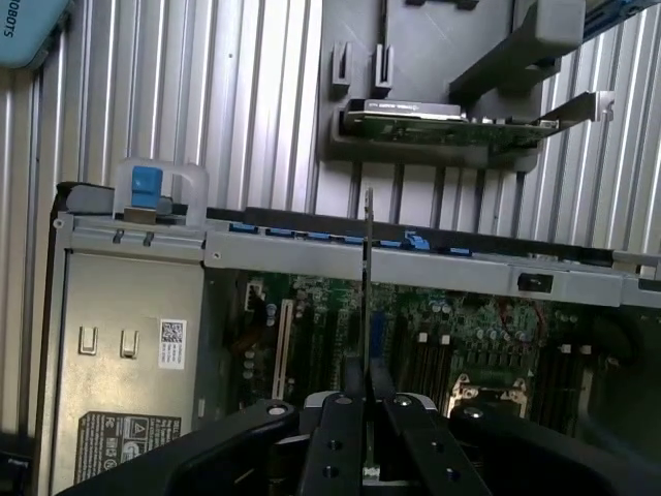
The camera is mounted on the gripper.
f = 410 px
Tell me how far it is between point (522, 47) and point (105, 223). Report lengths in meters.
0.259 m
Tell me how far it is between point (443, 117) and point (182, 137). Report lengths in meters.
0.219 m
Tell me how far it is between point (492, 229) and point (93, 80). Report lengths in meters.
0.383 m
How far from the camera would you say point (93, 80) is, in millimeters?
343 mm
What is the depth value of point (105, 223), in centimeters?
19.6 cm
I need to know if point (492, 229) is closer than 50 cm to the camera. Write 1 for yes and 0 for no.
1
